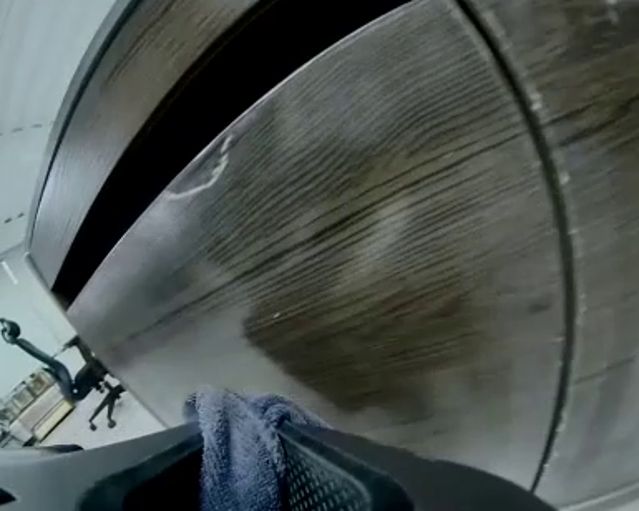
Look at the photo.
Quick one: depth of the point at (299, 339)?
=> About 12.3 centimeters.
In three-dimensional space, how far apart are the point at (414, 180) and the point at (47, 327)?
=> Best guess: 458.6 centimeters.
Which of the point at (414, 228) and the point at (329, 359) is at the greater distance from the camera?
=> My answer is the point at (329, 359).
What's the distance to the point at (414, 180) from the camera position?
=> It's about 8.8 centimeters away.
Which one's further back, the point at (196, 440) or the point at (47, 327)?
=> The point at (47, 327) is more distant.
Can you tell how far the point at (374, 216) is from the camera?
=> Estimated at 9.5 centimeters.
